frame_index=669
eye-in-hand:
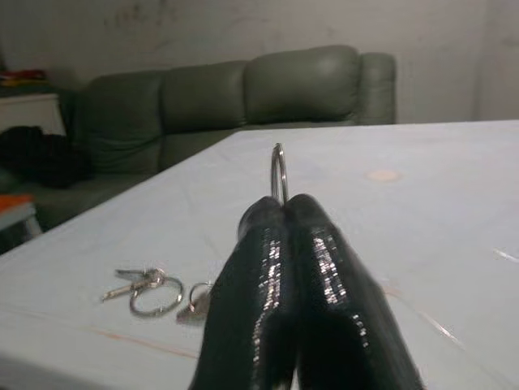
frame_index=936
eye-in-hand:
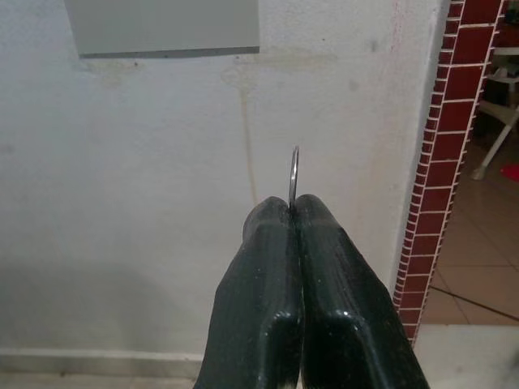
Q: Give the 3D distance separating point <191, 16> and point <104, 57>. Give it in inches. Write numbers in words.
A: six inches
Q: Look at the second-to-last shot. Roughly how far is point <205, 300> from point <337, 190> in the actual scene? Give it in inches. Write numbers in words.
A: ten inches
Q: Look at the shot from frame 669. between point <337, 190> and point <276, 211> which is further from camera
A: point <337, 190>
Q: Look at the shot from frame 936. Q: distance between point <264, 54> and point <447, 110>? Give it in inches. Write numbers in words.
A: twelve inches
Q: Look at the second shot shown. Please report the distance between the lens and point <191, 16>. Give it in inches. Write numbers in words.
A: nineteen inches
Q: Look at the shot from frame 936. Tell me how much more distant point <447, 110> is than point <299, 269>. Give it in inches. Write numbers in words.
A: eighteen inches
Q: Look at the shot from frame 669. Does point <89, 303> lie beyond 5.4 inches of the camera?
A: yes
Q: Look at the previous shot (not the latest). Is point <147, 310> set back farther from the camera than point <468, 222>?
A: no
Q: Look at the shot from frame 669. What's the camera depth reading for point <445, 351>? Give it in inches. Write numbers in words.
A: eight inches
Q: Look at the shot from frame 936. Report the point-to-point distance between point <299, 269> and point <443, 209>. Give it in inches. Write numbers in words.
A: twenty-five inches
